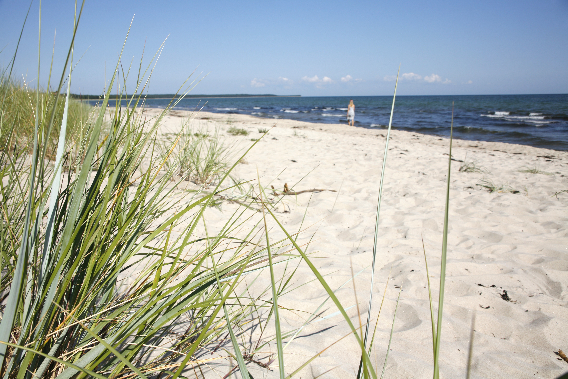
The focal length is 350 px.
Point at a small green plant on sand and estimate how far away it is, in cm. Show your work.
Pixel: (496, 186)
Opposite edges: (477, 183), (518, 191)
Size in the image = √((518 - 477)² + (191 - 183)²) = 42 px
True size ≈ 58.0 cm
Distance = focal length × true size / size in the image = 350 × 58.0 / 42 = 483.3 cm
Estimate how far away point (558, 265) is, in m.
2.884
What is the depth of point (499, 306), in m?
2.482
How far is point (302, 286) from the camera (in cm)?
261.8
